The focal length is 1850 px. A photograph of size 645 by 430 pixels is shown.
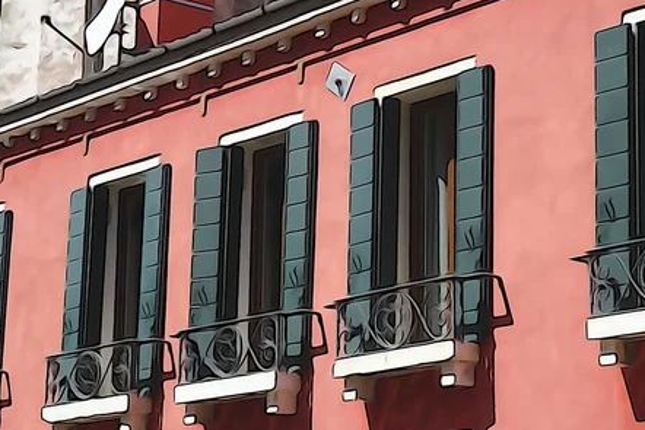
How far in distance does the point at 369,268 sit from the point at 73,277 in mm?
3823

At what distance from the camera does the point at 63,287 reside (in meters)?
16.2

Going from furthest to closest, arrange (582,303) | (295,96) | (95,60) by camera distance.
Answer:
(95,60) > (295,96) > (582,303)

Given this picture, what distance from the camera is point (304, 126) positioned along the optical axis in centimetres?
1387

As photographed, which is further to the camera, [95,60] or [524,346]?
[95,60]

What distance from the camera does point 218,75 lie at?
15.0 metres

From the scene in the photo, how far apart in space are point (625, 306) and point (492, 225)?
4.93 ft

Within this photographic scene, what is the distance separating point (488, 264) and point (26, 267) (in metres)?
5.92

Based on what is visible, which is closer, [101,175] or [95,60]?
[101,175]

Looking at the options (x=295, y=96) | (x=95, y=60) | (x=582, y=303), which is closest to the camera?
(x=582, y=303)

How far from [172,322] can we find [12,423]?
8.16 feet

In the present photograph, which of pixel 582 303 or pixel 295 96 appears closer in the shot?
pixel 582 303

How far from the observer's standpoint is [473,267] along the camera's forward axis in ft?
40.2

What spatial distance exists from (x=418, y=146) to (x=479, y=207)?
3.72 ft

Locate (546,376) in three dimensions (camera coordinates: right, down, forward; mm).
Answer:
(1423, 1029, 11711)

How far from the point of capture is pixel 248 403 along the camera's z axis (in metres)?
14.0

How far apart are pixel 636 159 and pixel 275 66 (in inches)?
160

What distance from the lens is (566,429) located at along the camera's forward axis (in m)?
11.5

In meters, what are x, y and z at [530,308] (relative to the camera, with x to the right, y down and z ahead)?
(1.34, 0.60, 11.91)

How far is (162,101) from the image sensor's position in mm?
15612

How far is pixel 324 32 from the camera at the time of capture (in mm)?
13964

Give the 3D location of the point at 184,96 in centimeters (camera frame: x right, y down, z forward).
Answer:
(-115, -98, 1538)

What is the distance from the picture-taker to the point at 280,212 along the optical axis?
1445 centimetres
